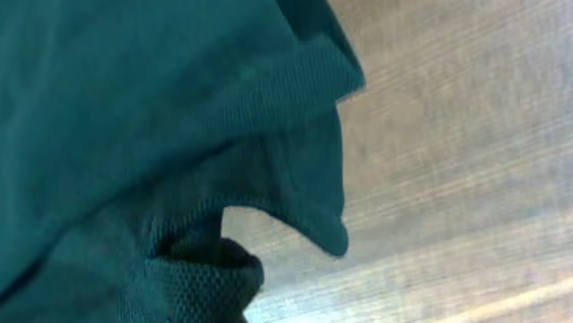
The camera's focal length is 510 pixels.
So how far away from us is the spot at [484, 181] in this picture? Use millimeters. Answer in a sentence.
The spot at [484, 181] is at a depth of 181 millimeters.
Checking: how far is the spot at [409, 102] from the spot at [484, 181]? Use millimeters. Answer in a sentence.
The distance separating the spot at [409, 102] and the spot at [484, 181] is roughly 36 millimeters.
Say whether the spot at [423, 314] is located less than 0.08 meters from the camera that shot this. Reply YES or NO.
NO
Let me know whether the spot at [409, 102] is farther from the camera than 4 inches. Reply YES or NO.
YES
